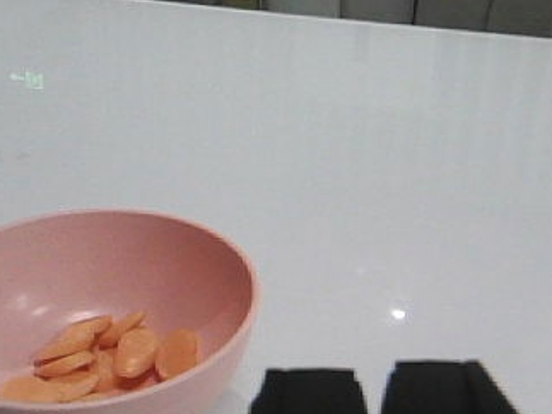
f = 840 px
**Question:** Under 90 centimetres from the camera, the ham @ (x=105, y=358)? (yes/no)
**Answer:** yes

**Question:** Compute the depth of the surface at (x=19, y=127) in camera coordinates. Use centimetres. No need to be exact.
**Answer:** 62 centimetres

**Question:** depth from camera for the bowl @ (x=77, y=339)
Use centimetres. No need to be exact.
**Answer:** 39 centimetres

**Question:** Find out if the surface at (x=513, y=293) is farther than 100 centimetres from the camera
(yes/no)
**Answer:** no

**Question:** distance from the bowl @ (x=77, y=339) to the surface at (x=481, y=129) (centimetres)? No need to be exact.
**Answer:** 39 centimetres

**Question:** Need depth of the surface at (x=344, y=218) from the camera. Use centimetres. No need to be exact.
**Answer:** 52 centimetres

